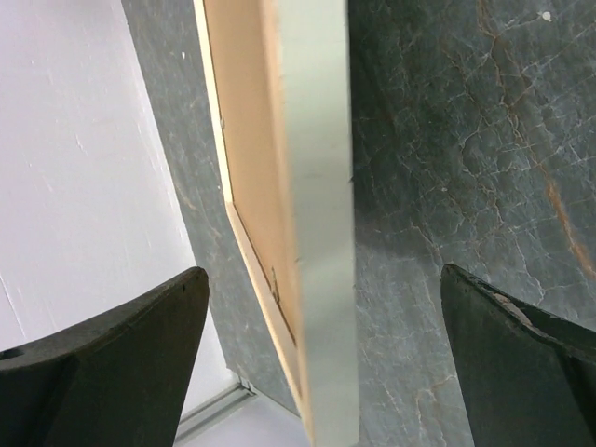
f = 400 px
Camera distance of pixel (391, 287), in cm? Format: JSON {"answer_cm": 32}
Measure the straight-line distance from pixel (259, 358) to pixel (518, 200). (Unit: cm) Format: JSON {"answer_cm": 45}
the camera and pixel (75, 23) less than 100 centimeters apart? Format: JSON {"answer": true}
